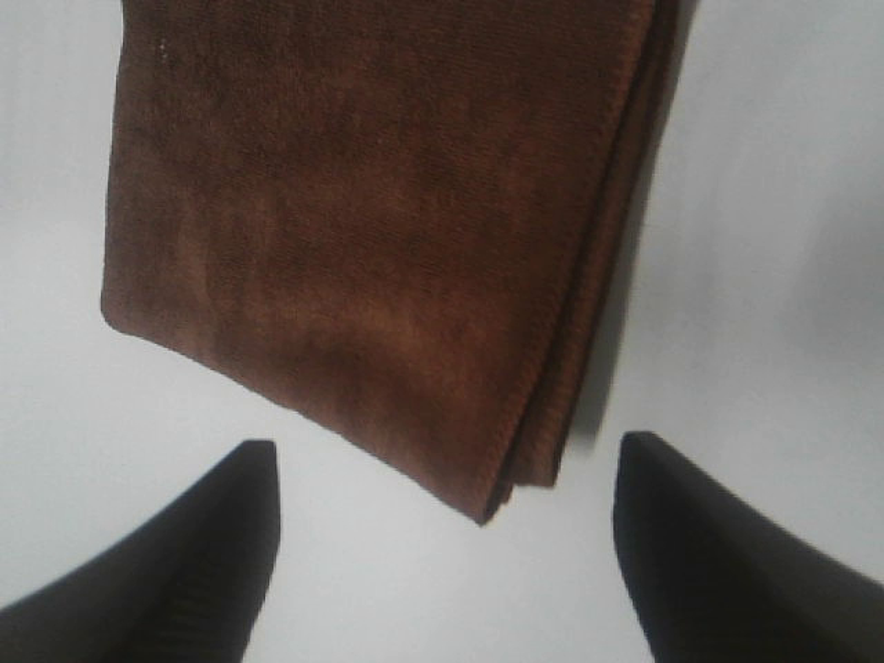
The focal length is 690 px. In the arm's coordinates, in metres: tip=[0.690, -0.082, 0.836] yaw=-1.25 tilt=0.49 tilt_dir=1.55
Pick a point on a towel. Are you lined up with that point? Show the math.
Towel: pixel (369, 194)
Going straight down, the gripper lands at: (567, 367)
Error right in the image ≈ -0.065 m
Error up in the image ≈ 0.046 m
Image right, in the arm's axes = (cos(yaw), sin(yaw)) = (cos(-1.25), sin(-1.25)) = (0.315, -0.949)
Image up, in the arm's axes = (-sin(yaw), cos(yaw)) = (0.949, 0.315)
Move = error right × image right + error up × image up = -0.065 × (0.315, -0.949) + 0.046 × (0.949, 0.315) = (0.023, 0.076) m
New position = tip + move = (0.690, -0.082) + (0.023, 0.076) = (0.713, -0.006) m
Length of the move = √(0.023² + 0.076²) = 0.079 m
Lined up (within 0.02 m)? 0.079 ≥ 0.02, so no
